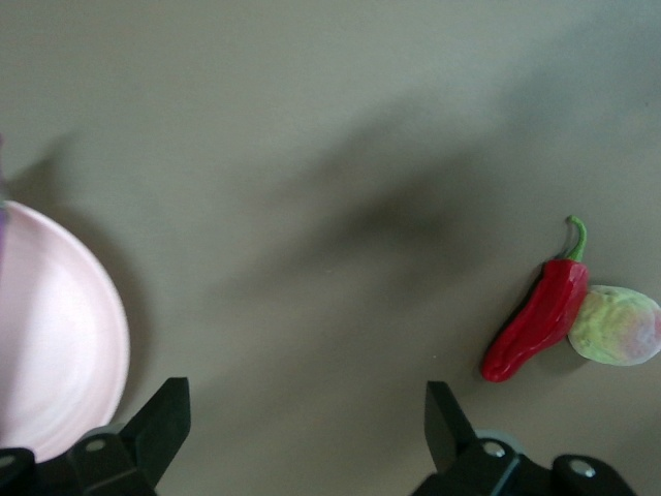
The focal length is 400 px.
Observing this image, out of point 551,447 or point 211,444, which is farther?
point 551,447

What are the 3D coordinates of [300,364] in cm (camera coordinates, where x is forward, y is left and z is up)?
(31.7, 2.7, -8.8)

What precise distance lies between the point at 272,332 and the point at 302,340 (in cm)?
2.5

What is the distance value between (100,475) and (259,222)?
22.6 cm

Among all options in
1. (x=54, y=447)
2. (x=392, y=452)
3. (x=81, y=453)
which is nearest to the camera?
(x=81, y=453)

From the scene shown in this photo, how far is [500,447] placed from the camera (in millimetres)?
103

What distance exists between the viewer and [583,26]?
384mm

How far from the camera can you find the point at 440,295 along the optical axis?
351mm

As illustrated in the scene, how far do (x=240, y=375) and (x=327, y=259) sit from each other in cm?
11.1

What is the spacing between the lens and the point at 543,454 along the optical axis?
395 mm

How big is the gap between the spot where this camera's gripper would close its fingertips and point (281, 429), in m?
0.17

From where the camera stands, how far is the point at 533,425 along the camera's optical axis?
38.9 centimetres

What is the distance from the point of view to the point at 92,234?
0.881 feet

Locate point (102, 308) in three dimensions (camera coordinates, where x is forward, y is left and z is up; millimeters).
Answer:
(255, 148, -36)

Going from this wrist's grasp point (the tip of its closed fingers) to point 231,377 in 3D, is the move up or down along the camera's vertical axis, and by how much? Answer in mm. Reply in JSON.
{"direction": "down", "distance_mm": 32}

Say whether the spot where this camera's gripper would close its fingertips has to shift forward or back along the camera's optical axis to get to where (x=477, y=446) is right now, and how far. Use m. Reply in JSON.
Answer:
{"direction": "back", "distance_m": 0.058}

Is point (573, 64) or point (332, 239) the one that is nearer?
point (332, 239)

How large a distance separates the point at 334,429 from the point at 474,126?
287 mm

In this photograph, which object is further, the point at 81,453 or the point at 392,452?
the point at 392,452

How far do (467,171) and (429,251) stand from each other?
0.263 ft

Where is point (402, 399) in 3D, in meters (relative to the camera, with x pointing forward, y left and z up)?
(0.345, -0.059, -0.127)

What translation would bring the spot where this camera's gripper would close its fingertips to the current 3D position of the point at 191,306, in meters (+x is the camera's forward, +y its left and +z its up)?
(0.126, 0.093, 0.023)

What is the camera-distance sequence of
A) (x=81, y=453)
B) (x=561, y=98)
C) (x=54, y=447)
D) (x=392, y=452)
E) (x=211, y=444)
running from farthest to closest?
(x=561, y=98) > (x=392, y=452) > (x=211, y=444) > (x=54, y=447) > (x=81, y=453)

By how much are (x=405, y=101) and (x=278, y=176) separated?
12.5 cm

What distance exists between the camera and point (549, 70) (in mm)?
375

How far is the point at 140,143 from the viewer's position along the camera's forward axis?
276mm

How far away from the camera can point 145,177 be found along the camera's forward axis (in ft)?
0.91
